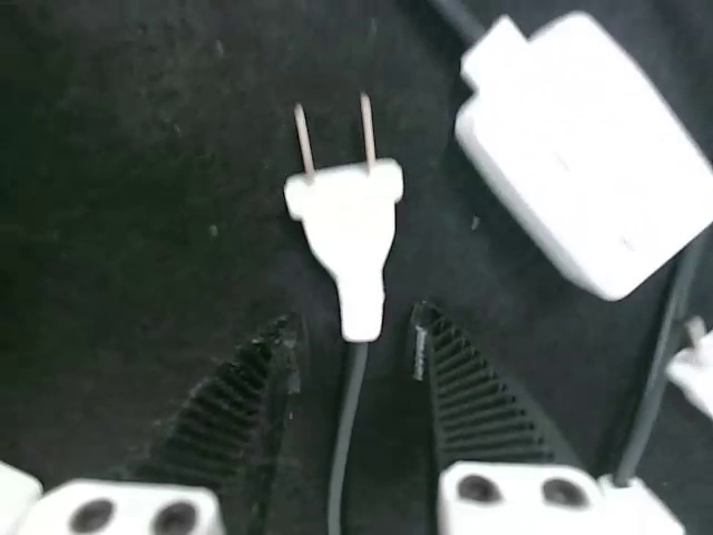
Prompt: How far does the camera sit from the point at (x=635, y=143)?
Response: approximately 9.3 cm

Prompt: Give the depth of the white two-prong plug at (x=345, y=223) relative to the camera.
Response: approximately 11.0 cm

Prompt: Work out how far the white two-prong plug at (x=345, y=223) is from the white outlet block at (x=585, y=151).
Response: approximately 4.9 cm

